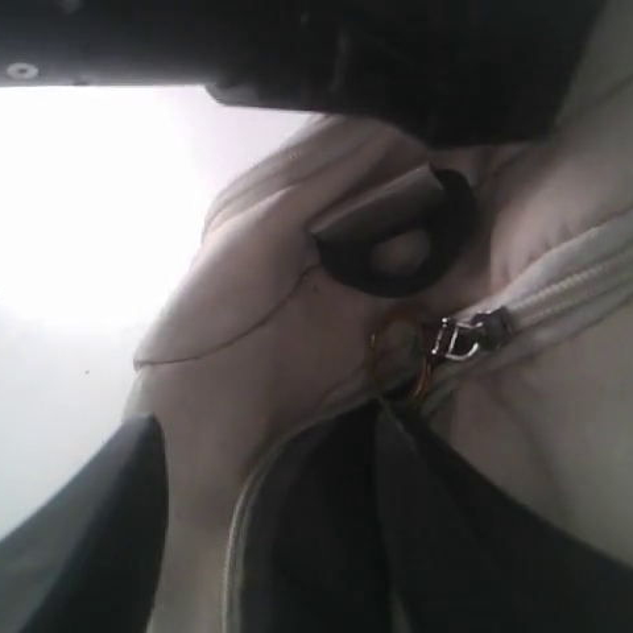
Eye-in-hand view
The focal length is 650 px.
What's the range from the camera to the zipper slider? 15.9 centimetres
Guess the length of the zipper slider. 1.9 centimetres
